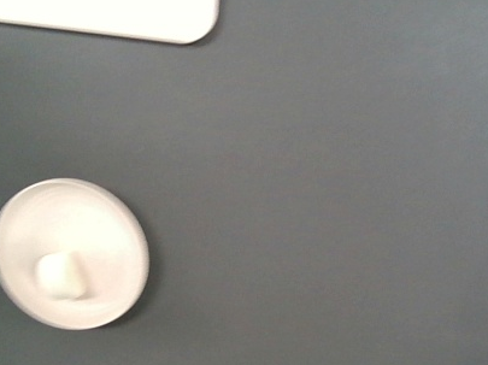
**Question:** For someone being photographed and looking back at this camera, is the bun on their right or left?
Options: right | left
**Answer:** right

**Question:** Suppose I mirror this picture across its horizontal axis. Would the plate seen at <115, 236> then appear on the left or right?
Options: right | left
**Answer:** left

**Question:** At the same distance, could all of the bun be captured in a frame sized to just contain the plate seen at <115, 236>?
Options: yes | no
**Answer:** yes

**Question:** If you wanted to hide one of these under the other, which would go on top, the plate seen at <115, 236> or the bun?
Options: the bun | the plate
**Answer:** the plate

